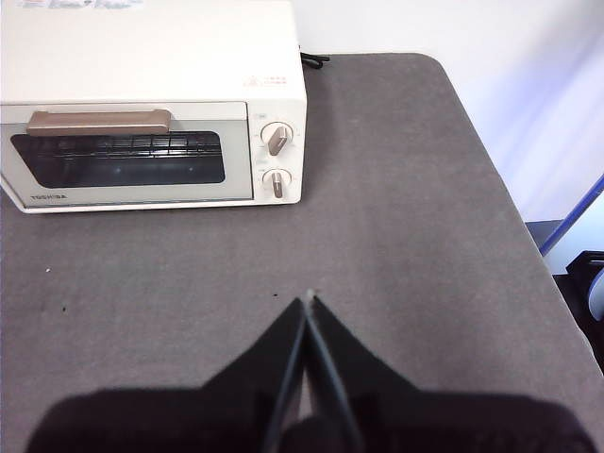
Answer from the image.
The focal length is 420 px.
Q: Depth estimate for point [348, 66], please. Use centimetres.
A: Around 84.0cm
Q: How much further from the camera does point [428, 17] appear to be than point [208, 178]? Use centimetres.
A: Around 28.6cm
Q: Checking: how far is point [348, 66] from point [448, 179]? Use centimetres.
A: Around 32.3cm
Q: Find the distance between point [360, 128] and the camera. Use centimetres.
A: Around 73.4cm
Q: From the camera's viewpoint, is point [448, 179] closer in than point [575, 199]?
A: Yep
